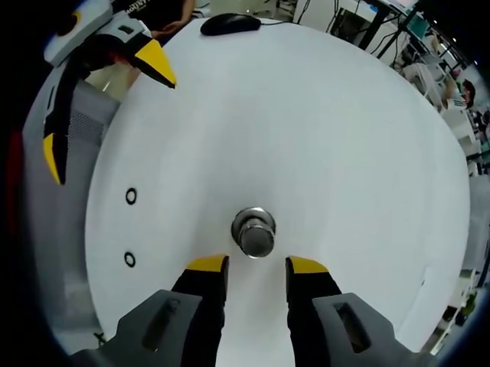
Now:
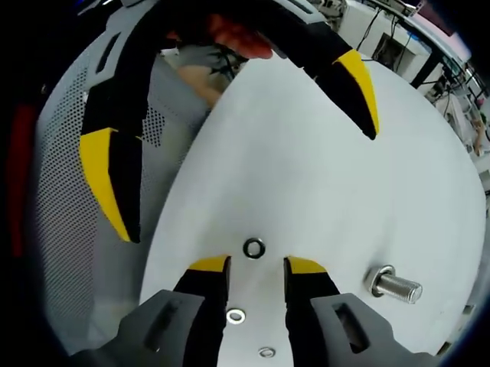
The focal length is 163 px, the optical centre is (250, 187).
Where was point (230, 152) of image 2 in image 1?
[124, 131]
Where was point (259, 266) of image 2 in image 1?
[135, 210]
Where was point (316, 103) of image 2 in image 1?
[190, 74]
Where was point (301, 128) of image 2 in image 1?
[170, 99]
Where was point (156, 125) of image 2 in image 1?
[84, 126]
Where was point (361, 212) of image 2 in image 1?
[219, 153]
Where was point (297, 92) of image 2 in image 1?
[177, 71]
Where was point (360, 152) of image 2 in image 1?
[223, 100]
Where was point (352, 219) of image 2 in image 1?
[207, 161]
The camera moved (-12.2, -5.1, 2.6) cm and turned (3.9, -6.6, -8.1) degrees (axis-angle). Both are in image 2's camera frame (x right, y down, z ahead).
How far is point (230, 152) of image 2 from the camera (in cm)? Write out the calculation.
In image 1: (124, 131)
Lens distortion: too large to triangulate
Estimated depth ~ 16.0 cm
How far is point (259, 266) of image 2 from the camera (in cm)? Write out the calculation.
In image 1: (135, 210)
Lens distortion: too large to triangulate
Estimated depth ~ 13.4 cm
